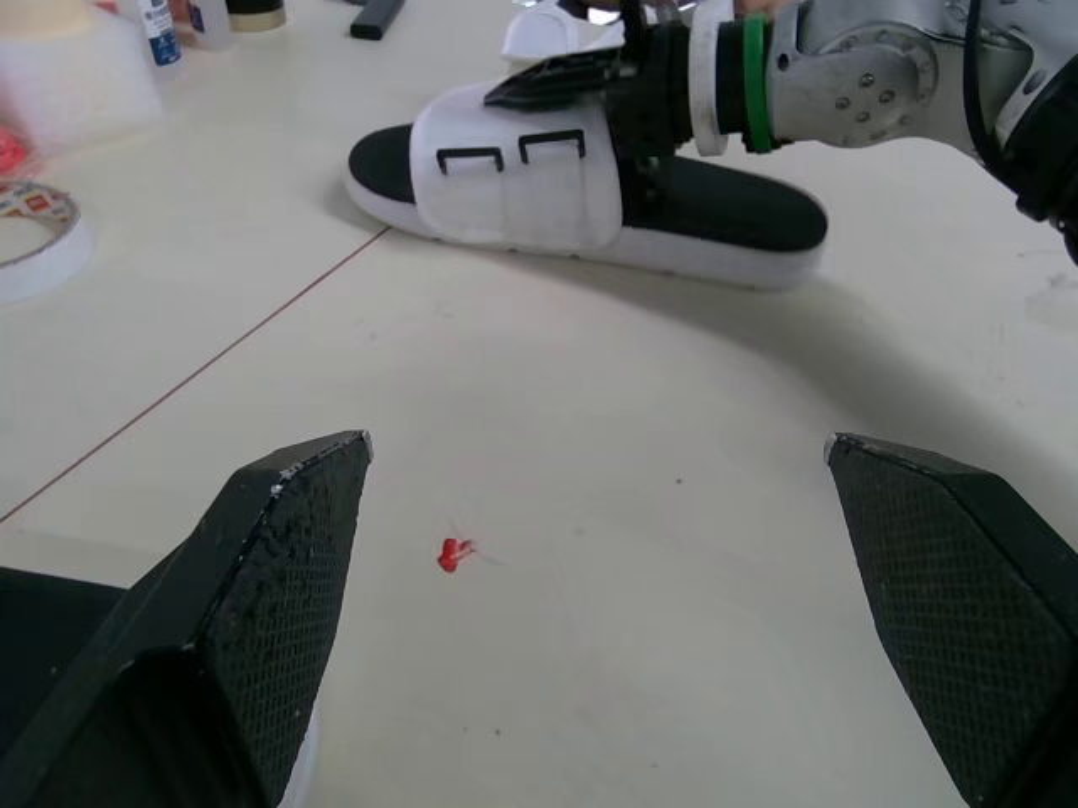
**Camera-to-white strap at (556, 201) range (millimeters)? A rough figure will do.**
328 mm

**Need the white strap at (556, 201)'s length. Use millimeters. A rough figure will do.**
100 mm

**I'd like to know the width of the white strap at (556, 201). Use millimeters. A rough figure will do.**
63 mm

